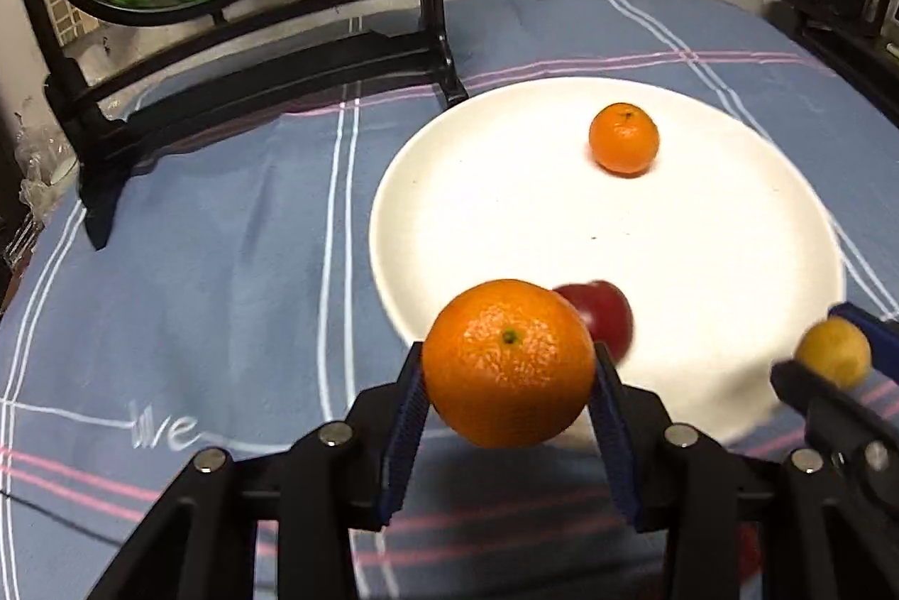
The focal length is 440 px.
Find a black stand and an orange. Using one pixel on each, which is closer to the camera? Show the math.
Black stand: at (221, 111), depth: about 30.2 cm
Orange: at (508, 352), depth: about 9.4 cm
Comparison: 9.4 < 30.2
Answer: orange
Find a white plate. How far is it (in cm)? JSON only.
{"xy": [721, 246], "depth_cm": 23.0}
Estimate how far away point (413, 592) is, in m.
0.13
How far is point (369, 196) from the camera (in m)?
0.27
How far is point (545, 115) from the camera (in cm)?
28.7
